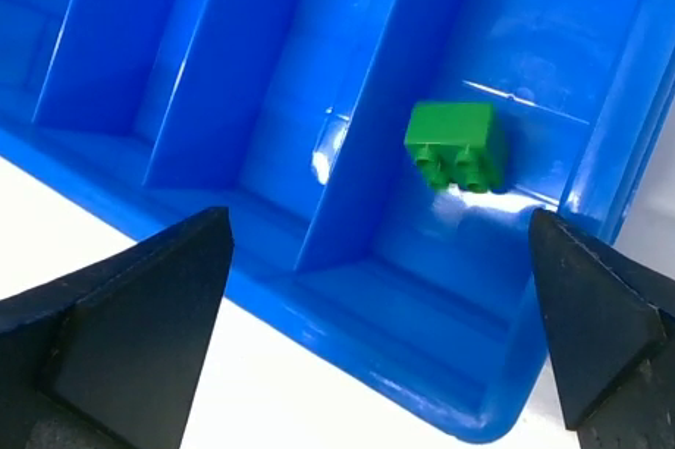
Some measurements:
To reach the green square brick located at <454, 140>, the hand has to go right.
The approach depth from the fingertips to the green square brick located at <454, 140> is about 5.5 cm.
